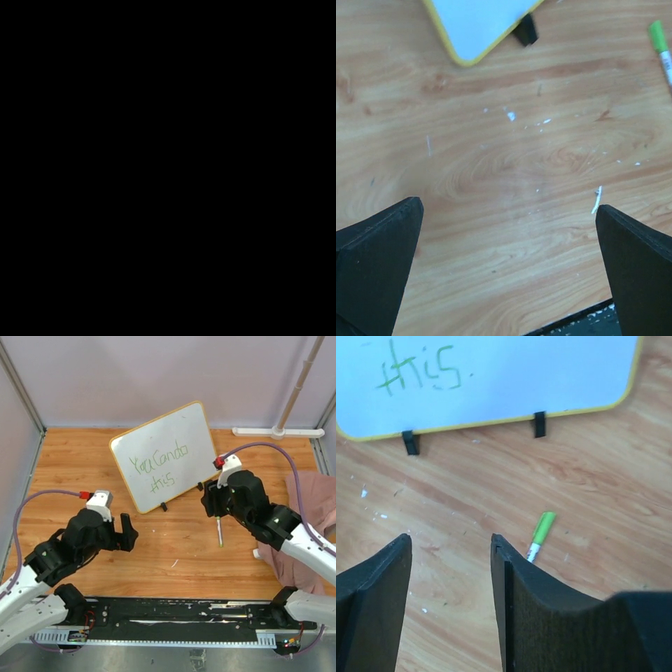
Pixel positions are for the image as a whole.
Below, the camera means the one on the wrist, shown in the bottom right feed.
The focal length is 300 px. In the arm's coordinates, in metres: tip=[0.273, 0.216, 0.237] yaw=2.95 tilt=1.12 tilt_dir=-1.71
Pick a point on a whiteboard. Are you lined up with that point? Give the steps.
Whiteboard: pixel (533, 378)
Where the gripper would land if it went straight down: (474, 564)
Offset right in the image ≈ 0.068 m
Offset up in the image ≈ 0.195 m
Image right, in the arm's axes = (cos(yaw), sin(yaw)) = (cos(2.95), sin(2.95)) = (-0.982, 0.190)
Image up, in the arm's axes = (-sin(yaw), cos(yaw)) = (-0.190, -0.982)
Move = offset right · image right + offset up · image up = 0.068 · (-0.982, 0.190) + 0.195 · (-0.190, -0.982) = (-0.104, -0.179) m
Goal = tip + move = (0.273, 0.216) + (-0.104, -0.179) = (0.169, 0.037) m
Length of the move = √((-0.104)² + (-0.179)²) = 0.207 m
Lined up (within 0.02 m)? 0.207 ≥ 0.02, so no
